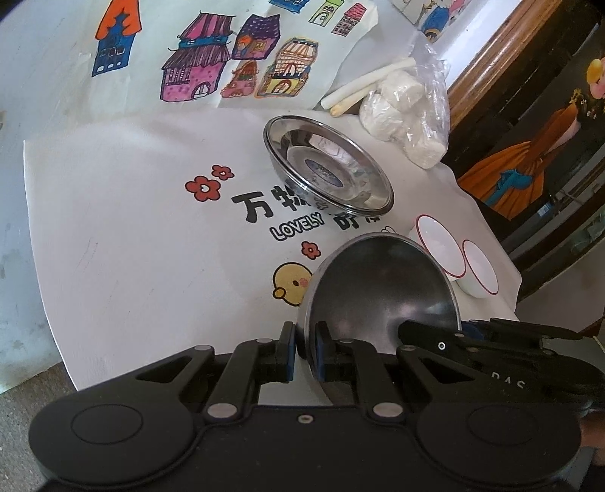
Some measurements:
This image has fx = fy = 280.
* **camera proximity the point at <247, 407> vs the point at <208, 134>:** The point at <247, 407>.
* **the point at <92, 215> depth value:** 16.2 cm.
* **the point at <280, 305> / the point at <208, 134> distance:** 20.4 cm.
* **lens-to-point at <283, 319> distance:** 19.9 cm.
